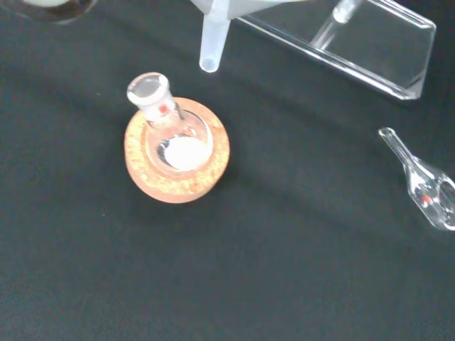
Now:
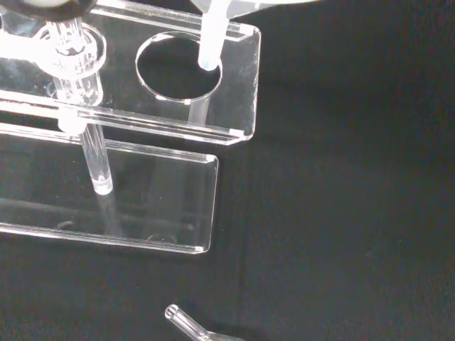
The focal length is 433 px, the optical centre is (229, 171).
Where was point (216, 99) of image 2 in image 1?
out of view
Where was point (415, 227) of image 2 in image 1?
out of view
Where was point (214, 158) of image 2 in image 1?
[431, 24]
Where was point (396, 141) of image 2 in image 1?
out of view
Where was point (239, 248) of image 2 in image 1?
[443, 103]
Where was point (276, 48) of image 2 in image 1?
out of view
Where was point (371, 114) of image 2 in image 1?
out of view
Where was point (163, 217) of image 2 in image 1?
[383, 58]
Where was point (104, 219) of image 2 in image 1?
[335, 44]
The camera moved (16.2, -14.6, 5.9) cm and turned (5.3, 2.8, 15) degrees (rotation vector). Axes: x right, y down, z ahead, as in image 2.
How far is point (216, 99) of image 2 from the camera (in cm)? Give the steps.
In image 1: out of view, so can't triangulate
Depth by eye ≈ 23.0 cm
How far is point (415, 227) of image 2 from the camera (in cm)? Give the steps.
In image 1: out of view, so can't triangulate
Depth by eye ≈ 43.3 cm
